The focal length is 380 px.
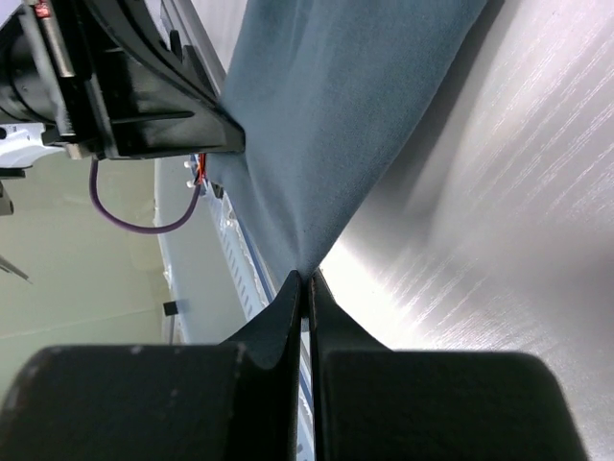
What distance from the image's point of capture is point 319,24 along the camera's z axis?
0.18m

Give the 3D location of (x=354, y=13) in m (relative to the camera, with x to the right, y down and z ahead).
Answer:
(0.021, -0.094, 0.158)

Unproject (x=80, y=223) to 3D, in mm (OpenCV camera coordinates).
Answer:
(-926, -39, 1528)

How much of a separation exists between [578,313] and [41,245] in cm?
175.9

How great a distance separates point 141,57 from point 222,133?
0.201 feet

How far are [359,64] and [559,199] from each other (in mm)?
93

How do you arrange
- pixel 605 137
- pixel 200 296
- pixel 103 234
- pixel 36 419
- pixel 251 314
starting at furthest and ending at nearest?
pixel 103 234, pixel 200 296, pixel 251 314, pixel 605 137, pixel 36 419

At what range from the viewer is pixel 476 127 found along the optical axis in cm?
13.5

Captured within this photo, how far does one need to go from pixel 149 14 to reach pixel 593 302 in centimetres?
28.2

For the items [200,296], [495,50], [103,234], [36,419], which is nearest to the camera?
[36,419]

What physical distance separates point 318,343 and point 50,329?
172.0cm

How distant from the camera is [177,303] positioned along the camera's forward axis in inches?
29.56

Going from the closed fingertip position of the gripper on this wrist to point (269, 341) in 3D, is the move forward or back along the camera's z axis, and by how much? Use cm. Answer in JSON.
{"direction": "back", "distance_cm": 6.9}

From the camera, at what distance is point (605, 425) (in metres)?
0.11

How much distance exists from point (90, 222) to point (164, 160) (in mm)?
1030

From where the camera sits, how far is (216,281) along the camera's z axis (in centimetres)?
46.7

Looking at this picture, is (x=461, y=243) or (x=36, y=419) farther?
(x=461, y=243)

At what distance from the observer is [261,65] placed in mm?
222

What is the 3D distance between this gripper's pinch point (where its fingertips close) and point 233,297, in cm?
27.7

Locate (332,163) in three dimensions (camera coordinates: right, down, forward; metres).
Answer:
(0.012, -0.032, 0.172)

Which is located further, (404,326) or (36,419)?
(404,326)

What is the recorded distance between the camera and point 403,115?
14.8 centimetres

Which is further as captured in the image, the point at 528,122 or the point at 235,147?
the point at 235,147

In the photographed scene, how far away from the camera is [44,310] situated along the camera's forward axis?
144.1 centimetres

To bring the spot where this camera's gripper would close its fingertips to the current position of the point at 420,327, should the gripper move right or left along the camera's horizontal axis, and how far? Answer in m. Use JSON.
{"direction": "right", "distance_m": 0.055}

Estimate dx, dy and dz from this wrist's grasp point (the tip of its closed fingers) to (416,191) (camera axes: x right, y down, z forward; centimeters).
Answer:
(5.1, -3.5, 1.5)

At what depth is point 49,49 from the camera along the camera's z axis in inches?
7.94
